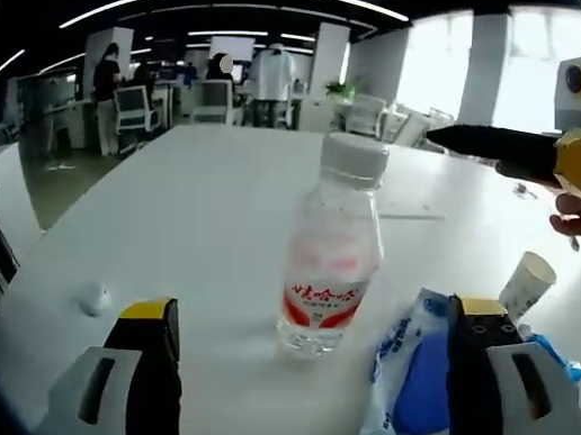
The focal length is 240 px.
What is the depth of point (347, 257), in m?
0.114
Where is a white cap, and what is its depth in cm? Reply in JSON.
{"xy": [351, 159], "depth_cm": 10.0}
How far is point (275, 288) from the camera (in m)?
0.241
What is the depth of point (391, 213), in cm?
42.7
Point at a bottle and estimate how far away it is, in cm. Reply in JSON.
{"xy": [336, 245], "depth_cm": 11.3}
